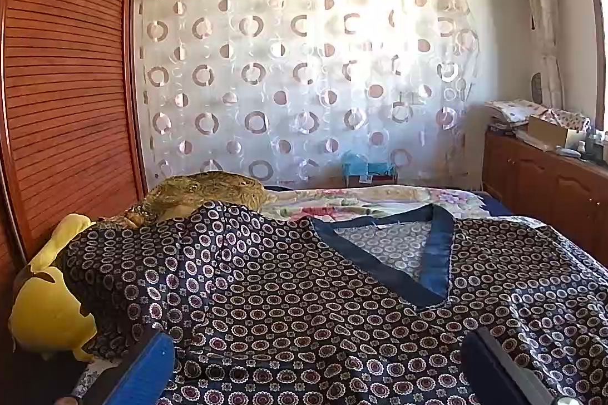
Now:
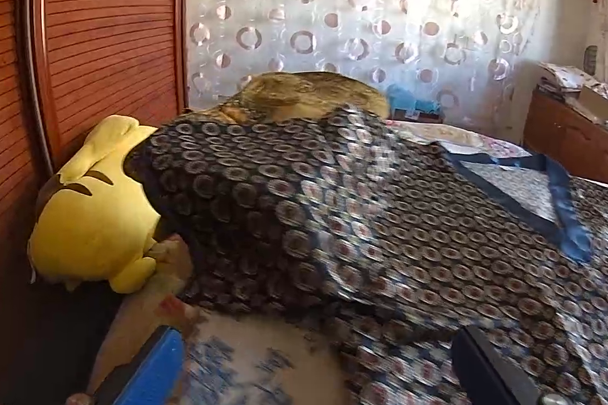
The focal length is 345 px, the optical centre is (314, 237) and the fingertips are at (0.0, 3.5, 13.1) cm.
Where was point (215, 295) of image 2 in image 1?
[99, 347]
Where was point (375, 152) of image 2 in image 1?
[230, 238]
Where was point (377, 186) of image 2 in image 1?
[230, 265]
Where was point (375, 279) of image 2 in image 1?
[194, 334]
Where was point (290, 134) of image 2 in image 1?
[158, 233]
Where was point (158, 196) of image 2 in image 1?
[70, 284]
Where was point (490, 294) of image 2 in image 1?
[297, 343]
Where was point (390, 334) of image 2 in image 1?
[186, 370]
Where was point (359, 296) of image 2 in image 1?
[178, 346]
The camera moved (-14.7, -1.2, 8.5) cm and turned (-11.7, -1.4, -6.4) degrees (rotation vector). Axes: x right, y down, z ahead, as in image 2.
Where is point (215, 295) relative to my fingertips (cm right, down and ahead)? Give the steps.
Same point in image 1: (99, 347)
Lens distortion: too large to triangulate
Depth ≈ 21.2 cm
Right of the camera ≈ -6.4 cm
Down from the camera ≈ 3.7 cm
From the fingertips = (right, down, depth) - fingertips = (-6.4, 3.7, 21.2) - (0.0, 3.5, 13.1) = (-6.4, 0.2, 8.1) cm
Between the fingers? no
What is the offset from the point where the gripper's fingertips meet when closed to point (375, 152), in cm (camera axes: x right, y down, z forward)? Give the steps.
Same point in image 1: (230, 238)
Lens distortion: small
With the camera's turn undone = (230, 238) rotated by (11.7, 1.4, 6.4) degrees = (241, 158)
Shift in x = 241 - 375 = -134 px
Pixels from centre = 241 - 314 = -73 px
Depth = (focal length * move right - pixels from centre * move ahead) / shift = (345 * (-14.7) - (-73) * 8.5) / (-134) = (-5071.5 - (-620.5)) / (-134) = -4451 / (-134) = 33.2 cm
Right of the camera ≈ 6.1 cm
Down from the camera ≈ -8.4 cm
From the fingertips = (right, down, depth) - fingertips = (6.1, -8.4, 33.2) - (0.0, 3.5, 13.1) = (6.1, -11.9, 20.1) cm
Between the fingers? no
